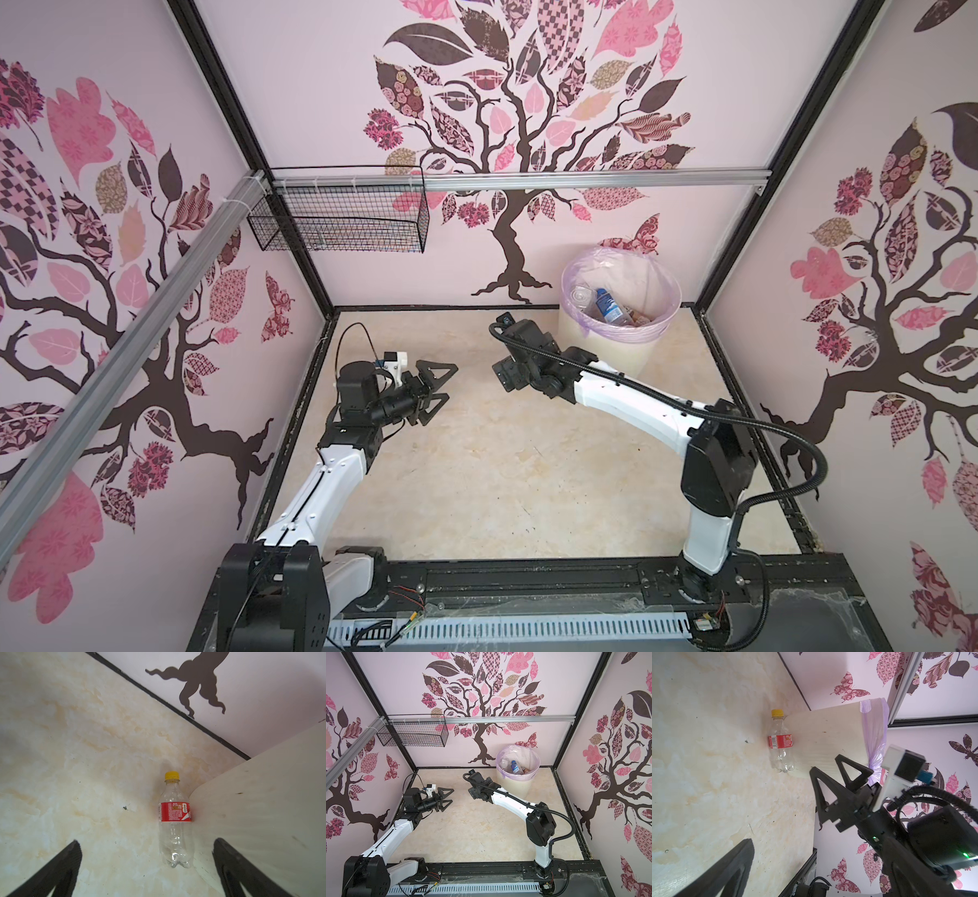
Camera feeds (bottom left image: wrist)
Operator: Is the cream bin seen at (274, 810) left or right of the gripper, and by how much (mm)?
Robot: right: 122 millimeters
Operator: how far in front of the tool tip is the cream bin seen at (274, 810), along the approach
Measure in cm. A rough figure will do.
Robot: approximately 4 centimeters
